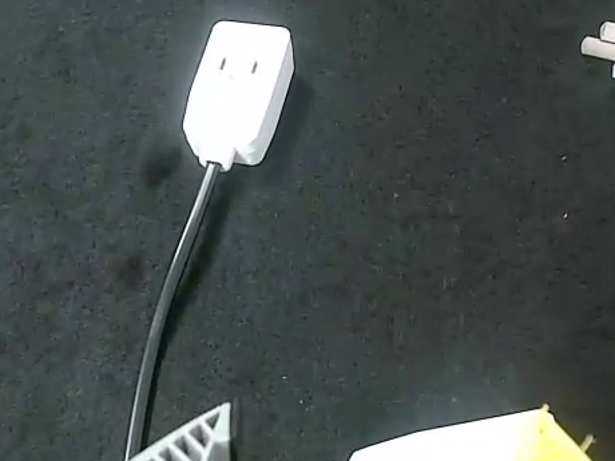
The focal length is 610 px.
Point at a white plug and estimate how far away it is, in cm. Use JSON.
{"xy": [243, 76], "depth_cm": 21.2}
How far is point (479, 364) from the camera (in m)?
0.184
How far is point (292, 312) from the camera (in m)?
0.196
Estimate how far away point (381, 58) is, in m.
0.227
